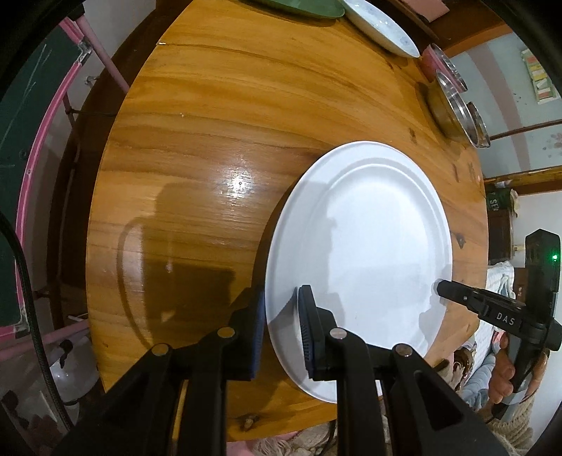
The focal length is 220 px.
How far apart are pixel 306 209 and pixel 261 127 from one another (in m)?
0.07

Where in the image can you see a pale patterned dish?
[380, 26]

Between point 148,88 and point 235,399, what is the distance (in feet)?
0.76

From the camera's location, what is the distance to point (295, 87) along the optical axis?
0.482 feet

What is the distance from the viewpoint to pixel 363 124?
17.2 cm

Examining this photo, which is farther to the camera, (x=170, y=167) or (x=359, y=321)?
(x=359, y=321)

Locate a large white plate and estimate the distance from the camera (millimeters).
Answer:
[365,245], 156 millimeters

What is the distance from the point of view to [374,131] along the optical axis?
0.583ft

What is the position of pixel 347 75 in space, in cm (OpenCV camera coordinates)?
(7.1, -17.1, 17.1)

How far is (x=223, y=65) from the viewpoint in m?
0.12

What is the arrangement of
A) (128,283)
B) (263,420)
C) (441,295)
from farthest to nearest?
(441,295), (263,420), (128,283)

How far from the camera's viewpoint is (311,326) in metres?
0.08

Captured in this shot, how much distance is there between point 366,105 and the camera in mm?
177

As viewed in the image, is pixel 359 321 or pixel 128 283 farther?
pixel 359 321

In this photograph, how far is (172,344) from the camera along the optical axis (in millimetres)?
110

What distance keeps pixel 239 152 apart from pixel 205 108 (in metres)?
0.04

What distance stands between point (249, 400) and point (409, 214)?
0.696 ft

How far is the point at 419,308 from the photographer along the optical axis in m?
0.18

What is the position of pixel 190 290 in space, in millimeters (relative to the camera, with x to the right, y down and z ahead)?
(-52, 31, 116)
